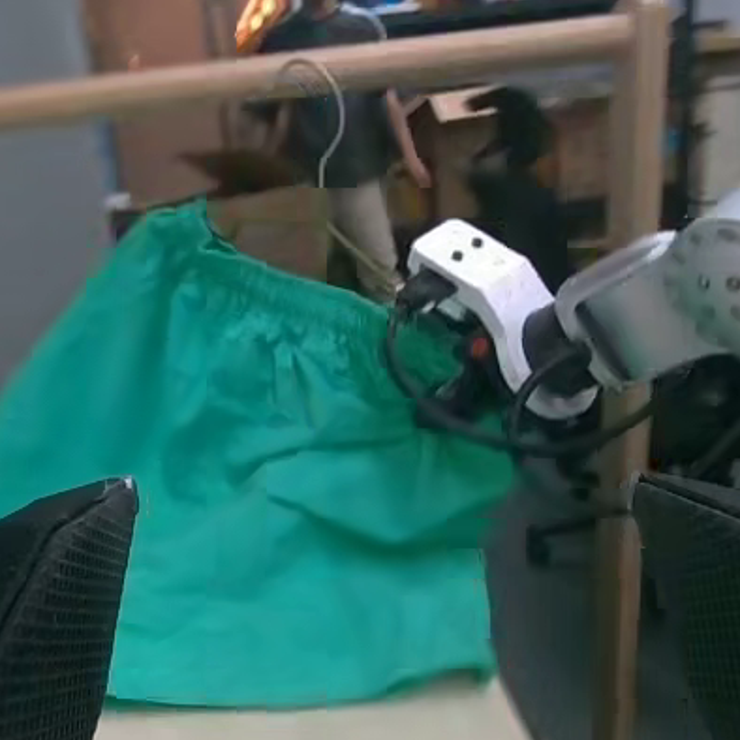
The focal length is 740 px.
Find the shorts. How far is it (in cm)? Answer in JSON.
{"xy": [235, 487], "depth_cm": 46.7}
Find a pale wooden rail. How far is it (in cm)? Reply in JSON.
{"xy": [179, 91], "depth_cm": 47.4}
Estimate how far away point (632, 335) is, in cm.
34.9
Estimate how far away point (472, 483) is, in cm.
42.7
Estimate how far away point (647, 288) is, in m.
0.333
